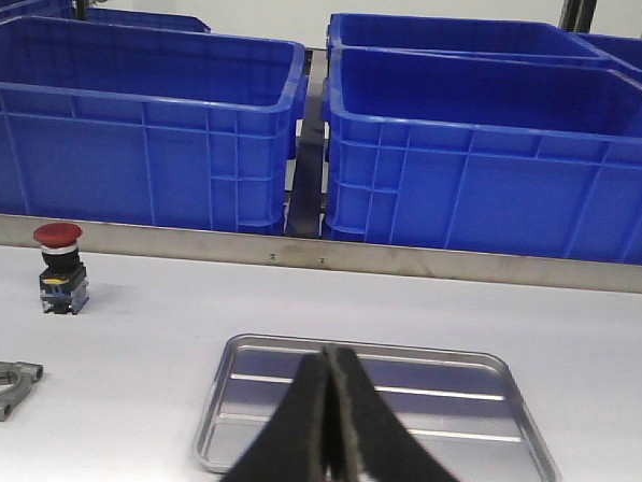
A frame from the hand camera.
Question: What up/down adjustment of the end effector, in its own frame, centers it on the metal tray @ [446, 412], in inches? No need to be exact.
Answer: Down by 7 in.

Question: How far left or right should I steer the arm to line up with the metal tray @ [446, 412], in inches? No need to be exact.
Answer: Right by 4 in.

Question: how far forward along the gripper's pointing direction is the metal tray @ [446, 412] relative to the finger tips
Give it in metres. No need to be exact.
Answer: Approx. 0.23 m.

